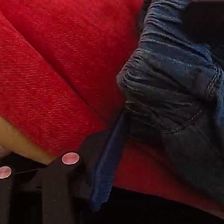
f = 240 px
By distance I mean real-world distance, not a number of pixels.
The vector from the spot at pixel (154, 19) to the spot at pixel (181, 19) has a length of 1.2 centimetres.
The distance between the lens and the spot at pixel (170, 54) is 9.0 centimetres.
By my estimate, the spot at pixel (3, 50) is 11.1 centimetres from the camera.
Of the spot at pixel (119, 29) and the spot at pixel (154, 19), the more distant from the viewpoint is the spot at pixel (119, 29).
Between the spot at pixel (181, 198) and the spot at pixel (32, 183), the one more in the foreground is the spot at pixel (32, 183).
The image puts the spot at pixel (181, 19) at a depth of 8.6 centimetres.
